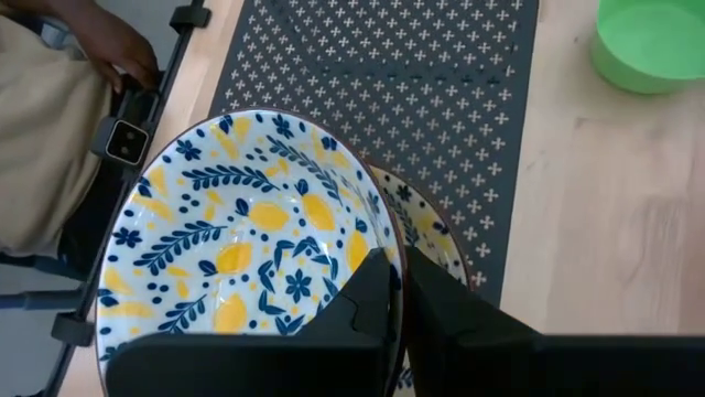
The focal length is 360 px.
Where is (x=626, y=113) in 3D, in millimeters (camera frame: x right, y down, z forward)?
(249, -82, 325)

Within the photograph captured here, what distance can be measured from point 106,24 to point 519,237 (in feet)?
2.405

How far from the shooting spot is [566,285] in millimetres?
304

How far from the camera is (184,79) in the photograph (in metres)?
0.459

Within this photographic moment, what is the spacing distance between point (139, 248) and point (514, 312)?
0.290 metres

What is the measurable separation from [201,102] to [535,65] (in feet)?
1.258

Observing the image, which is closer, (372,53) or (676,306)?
(676,306)

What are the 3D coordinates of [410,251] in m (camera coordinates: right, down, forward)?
(0.015, 0.014, 0.098)

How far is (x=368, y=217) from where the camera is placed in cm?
12.6

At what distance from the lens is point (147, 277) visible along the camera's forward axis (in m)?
0.150

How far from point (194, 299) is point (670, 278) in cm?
35.3

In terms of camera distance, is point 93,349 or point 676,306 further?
point 93,349

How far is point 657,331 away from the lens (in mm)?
282

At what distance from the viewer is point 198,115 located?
1.442 ft

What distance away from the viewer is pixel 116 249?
0.475ft

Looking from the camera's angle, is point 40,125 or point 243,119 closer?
point 243,119

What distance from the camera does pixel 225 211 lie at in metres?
0.159

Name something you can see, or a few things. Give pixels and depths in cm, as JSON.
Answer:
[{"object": "person", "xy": [66, 122], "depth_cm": 64.4}]
